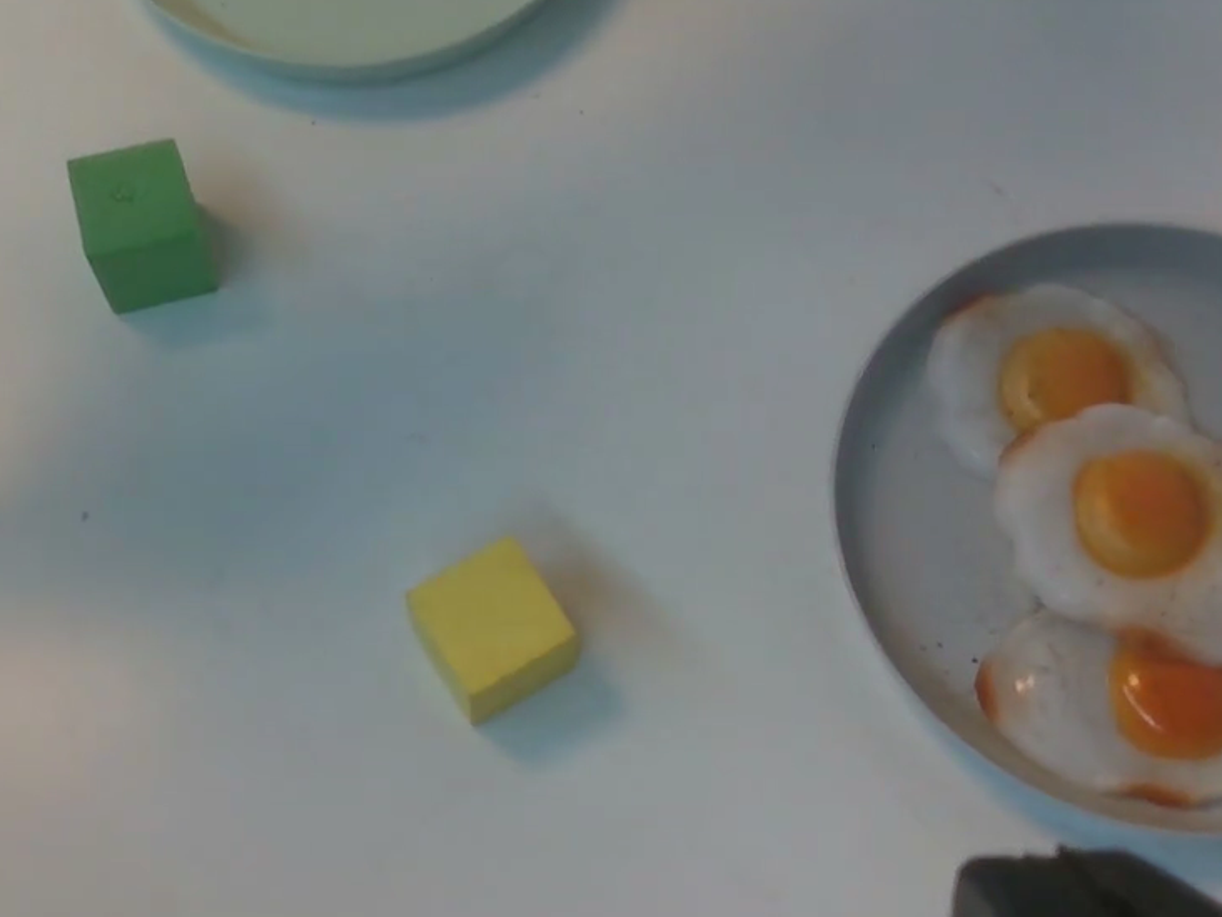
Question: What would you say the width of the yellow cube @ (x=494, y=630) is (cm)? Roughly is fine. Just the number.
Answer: 4

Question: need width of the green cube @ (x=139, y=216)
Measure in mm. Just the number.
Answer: 36

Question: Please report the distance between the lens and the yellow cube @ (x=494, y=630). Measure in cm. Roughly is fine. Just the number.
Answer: 41

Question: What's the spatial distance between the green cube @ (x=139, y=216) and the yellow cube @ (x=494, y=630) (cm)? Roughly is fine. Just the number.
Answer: 17

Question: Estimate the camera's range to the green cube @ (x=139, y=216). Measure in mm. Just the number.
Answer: 461

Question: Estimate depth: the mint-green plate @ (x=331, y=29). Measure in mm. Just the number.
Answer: 520

